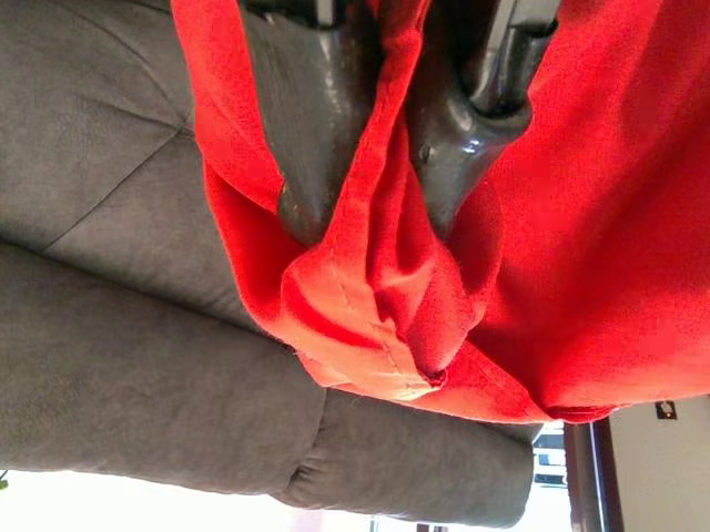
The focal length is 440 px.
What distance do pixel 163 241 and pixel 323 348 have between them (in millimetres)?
508

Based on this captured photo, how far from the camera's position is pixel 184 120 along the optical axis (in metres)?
0.520

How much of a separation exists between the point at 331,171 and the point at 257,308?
3.4 centimetres

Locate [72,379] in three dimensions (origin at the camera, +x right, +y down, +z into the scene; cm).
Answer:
(-29.5, 11.9, 44.8)

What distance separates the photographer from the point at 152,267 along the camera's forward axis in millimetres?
527

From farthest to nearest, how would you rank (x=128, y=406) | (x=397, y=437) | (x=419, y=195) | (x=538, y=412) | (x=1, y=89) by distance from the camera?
(x=397, y=437)
(x=128, y=406)
(x=1, y=89)
(x=538, y=412)
(x=419, y=195)

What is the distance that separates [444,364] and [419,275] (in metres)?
0.036

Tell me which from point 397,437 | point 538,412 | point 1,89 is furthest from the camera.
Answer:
point 397,437

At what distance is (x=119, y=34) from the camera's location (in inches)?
18.19

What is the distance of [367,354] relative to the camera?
7.4 cm

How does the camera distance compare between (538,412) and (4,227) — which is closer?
(538,412)

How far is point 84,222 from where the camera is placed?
1.563 ft

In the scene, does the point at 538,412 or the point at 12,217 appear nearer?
the point at 538,412

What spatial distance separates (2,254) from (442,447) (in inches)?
29.55

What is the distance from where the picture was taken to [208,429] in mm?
553

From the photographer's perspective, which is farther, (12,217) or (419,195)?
(12,217)

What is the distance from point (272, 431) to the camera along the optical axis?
621mm

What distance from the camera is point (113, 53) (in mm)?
461

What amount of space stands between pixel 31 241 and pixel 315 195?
0.518 m

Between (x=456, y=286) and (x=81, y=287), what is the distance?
1.653 feet

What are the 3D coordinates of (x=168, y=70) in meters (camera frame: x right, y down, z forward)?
(-0.219, -0.224, 0.498)

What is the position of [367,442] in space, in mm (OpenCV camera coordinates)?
(15, 297, 728)

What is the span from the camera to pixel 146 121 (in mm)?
492
